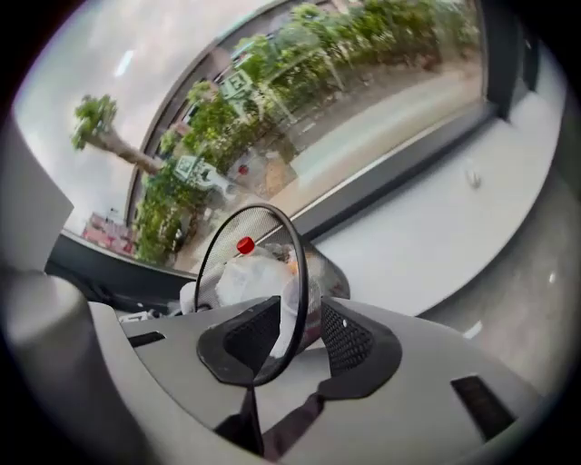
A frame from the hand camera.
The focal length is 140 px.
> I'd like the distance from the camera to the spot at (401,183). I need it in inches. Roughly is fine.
13 inches
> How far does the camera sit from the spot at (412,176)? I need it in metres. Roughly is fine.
0.31 metres
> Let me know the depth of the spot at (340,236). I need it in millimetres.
379 millimetres
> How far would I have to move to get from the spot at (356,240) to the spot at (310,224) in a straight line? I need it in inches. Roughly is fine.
5 inches
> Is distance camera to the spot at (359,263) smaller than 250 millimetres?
no
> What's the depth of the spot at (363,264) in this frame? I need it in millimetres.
312 millimetres
